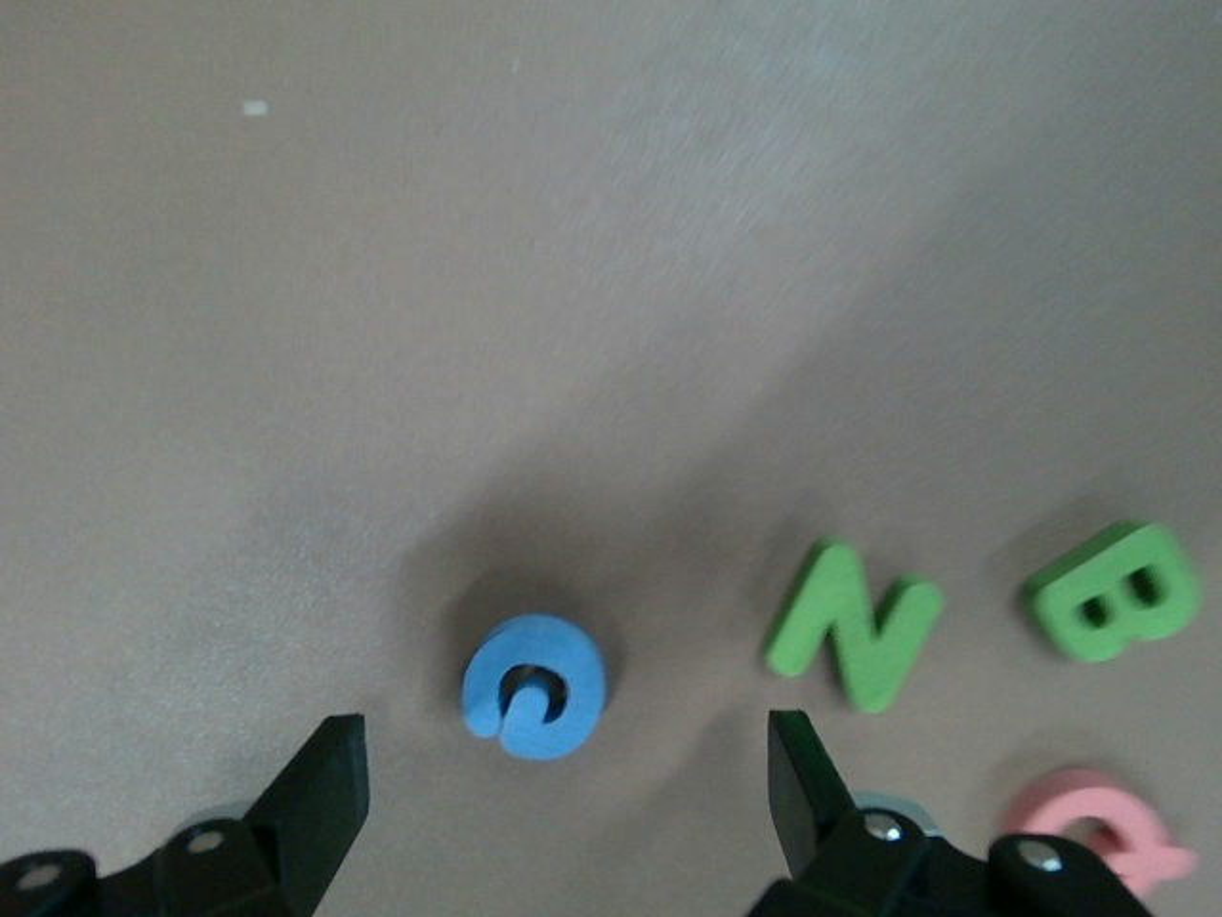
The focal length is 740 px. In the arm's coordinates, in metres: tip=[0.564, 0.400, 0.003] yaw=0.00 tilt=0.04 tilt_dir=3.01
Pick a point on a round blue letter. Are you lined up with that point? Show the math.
Round blue letter: pixel (535, 686)
Where the gripper would land: (567, 724)
Offset right in the image ~ -0.008 m
Offset up in the image ~ 0.008 m
Image right, in the arm's axes = (cos(yaw), sin(yaw)) = (cos(0.00), sin(0.00)) = (1.000, 0.000)
Image up, in the arm's axes = (-sin(yaw), cos(yaw)) = (0.000, 1.000)
Move = offset right * image right + offset up * image up = -0.008 * (1.000, 0.000) + 0.008 * (0.000, 1.000) = (-0.008, 0.008) m
Target = tip + move = (0.564, 0.400) + (-0.008, 0.008) = (0.556, 0.408) m
Distance to move = sqrt((-0.008)**2 + 0.008**2) = 0.011 m
Lined up (within 0.02 m)? 0.011 < 0.02, so yes
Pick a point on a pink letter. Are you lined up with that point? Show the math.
Pink letter: pixel (1089, 812)
Where the gripper would land: (567, 724)
Offset right in the image ~ 0.119 m
Offset up in the image ~ -0.023 m
Image right, in the arm's axes = (cos(yaw), sin(yaw)) = (cos(0.00), sin(0.00)) = (1.000, 0.000)
Image up, in the arm's axes = (-sin(yaw), cos(yaw)) = (0.000, 1.000)
Move = offset right * image right + offset up * image up = 0.119 * (1.000, 0.000) + (-0.023) * (0.000, 1.000) = (0.119, -0.023) m
Target = tip + move = (0.564, 0.400) + (0.119, -0.023) = (0.683, 0.377) m
Distance to move = sqrt(0.119**2 + (-0.023)**2) = 0.121 m
Lined up (within 0.02 m)? 0.121 >= 0.02, so no
